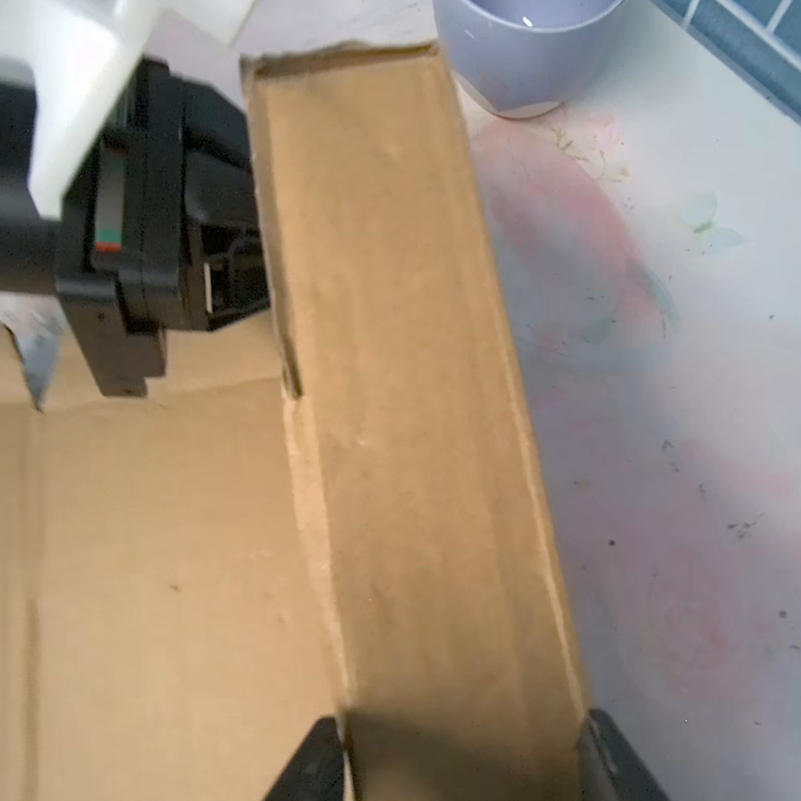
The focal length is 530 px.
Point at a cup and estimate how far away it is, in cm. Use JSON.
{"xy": [523, 2], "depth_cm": 36.8}
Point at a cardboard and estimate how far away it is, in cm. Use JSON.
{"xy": [241, 555], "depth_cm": 26.7}
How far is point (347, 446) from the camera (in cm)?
10.7
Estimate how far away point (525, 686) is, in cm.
9.8
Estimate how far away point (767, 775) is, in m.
0.26
